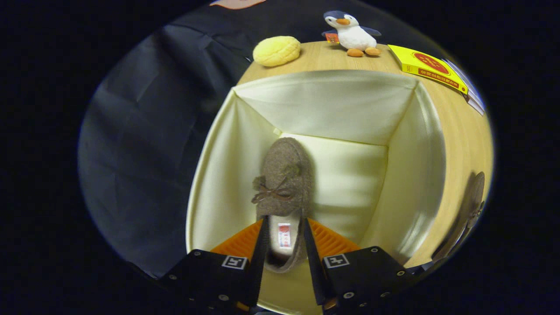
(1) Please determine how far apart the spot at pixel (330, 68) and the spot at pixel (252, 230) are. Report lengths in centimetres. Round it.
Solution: 45 centimeters
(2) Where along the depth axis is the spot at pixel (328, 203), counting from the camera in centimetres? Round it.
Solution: 23 centimeters
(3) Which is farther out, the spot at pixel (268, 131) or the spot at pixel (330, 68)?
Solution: the spot at pixel (330, 68)
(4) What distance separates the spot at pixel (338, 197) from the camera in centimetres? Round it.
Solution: 22 centimeters
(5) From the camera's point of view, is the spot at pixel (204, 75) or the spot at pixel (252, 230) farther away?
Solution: the spot at pixel (204, 75)
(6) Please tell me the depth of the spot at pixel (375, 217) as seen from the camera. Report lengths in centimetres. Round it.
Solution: 17 centimeters
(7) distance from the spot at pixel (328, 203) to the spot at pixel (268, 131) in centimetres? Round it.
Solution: 17 centimeters
